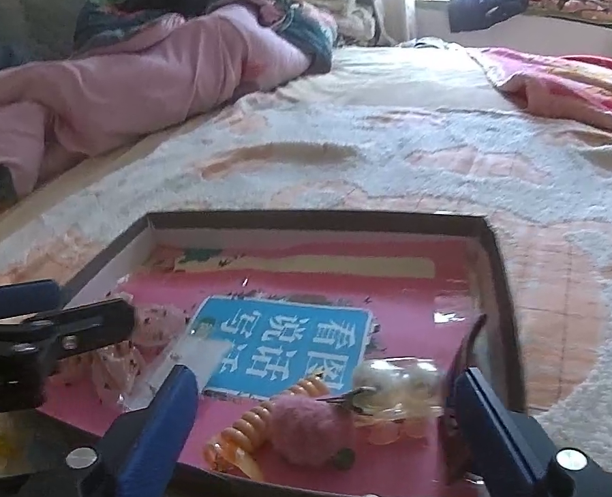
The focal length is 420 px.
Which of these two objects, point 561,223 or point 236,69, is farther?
point 236,69

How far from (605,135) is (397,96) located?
0.419 metres

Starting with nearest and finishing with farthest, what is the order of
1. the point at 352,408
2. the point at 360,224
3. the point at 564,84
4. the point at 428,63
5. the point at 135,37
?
the point at 352,408, the point at 360,224, the point at 564,84, the point at 135,37, the point at 428,63

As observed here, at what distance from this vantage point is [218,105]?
34.68 inches

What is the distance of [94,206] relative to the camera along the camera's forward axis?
505 millimetres

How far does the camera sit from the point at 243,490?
0.471 feet

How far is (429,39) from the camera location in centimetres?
229.8

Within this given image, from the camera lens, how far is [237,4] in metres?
0.990

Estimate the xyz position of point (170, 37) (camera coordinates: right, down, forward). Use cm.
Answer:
(-28.8, -44.7, 77.2)

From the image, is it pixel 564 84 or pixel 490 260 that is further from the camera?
pixel 564 84

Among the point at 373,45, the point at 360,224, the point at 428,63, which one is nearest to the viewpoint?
the point at 360,224

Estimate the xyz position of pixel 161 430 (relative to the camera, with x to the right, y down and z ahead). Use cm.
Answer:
(-3.5, 4.3, 9.0)

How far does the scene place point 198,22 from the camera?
79.4 centimetres

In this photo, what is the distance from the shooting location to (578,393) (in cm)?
19.0

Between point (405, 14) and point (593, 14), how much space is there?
4.028 ft

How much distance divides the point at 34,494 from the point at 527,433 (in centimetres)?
10.9

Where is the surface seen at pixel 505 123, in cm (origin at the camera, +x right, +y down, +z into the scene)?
(29.8, -19.2, 56.2)

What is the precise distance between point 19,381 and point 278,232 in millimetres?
256

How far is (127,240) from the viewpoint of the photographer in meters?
0.349

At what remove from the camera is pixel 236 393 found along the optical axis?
0.733 ft

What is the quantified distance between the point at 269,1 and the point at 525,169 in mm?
893

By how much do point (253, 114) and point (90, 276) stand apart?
548 mm

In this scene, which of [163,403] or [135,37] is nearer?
[163,403]
